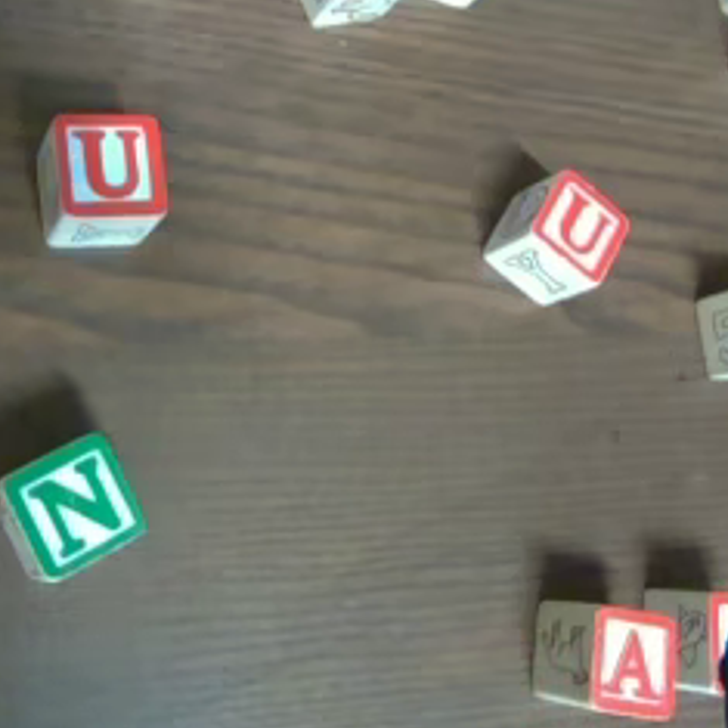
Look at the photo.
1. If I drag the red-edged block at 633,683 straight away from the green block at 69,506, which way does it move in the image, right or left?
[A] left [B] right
B
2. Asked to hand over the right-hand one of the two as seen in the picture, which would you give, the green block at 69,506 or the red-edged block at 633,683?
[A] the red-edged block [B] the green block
A
